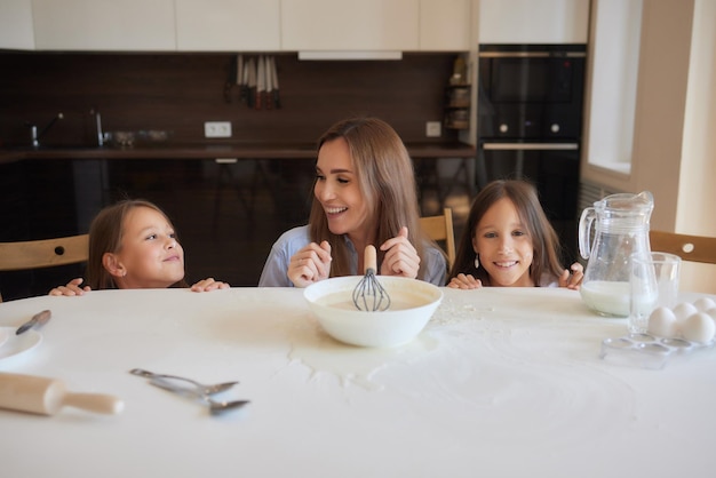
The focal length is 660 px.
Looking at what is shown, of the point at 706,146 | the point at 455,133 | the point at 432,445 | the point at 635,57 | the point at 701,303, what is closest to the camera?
the point at 432,445

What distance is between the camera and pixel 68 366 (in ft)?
3.09

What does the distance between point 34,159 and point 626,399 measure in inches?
133

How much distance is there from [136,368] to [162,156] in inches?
106

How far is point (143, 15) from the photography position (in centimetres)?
351

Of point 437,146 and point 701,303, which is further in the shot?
point 437,146

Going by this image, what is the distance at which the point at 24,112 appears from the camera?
3932 millimetres

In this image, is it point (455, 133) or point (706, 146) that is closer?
point (706, 146)

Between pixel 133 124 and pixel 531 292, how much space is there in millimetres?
3256

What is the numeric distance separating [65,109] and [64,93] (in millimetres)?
93

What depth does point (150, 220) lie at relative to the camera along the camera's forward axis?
1.69 meters

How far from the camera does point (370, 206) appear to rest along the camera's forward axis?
1.62 metres

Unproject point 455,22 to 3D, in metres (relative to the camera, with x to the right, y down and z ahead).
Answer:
(0.53, -1.17, 3.58)

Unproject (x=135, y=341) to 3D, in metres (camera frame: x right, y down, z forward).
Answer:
(-0.35, 0.16, 1.04)

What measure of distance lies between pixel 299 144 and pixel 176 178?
0.79 m

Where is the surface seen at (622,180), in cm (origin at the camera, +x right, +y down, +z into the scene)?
(120, -27, 300)

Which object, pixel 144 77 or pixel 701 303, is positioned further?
pixel 144 77

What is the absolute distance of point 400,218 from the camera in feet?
5.48

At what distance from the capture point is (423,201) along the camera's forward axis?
3.54m

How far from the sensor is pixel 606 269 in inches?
45.3

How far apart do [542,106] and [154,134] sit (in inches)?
87.2

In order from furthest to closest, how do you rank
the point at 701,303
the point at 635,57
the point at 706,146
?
the point at 635,57
the point at 706,146
the point at 701,303

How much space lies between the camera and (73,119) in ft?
13.0
